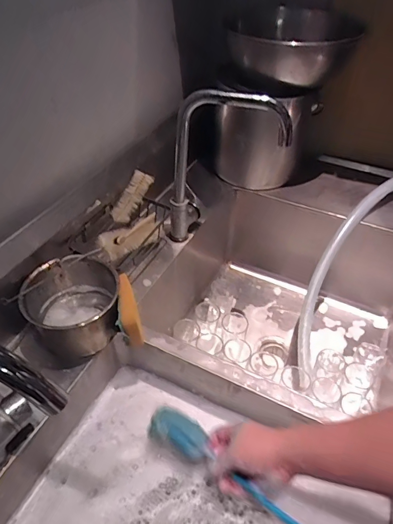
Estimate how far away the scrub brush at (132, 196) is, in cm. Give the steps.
Edges: (146, 173), (117, 223)
Physical size across the line of sight ≈ 12.1 cm
Size in pixels = √((146 − 117)² + (223 − 173)²) = 58 px
Focal length ≈ 380 px
Depth = focal length × physical size / size in pixels = 380 × 12.1 / 58 = 79.3 cm
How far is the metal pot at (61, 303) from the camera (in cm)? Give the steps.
Edges: (70, 255), (71, 366)
Physical size across the line of sight ≈ 18.9 cm
Size in pixels = √((71 − 70)² + (366 − 255)²) = 111 px
Depth = focal length × physical size / size in pixels = 380 × 18.9 / 111 = 64.7 cm
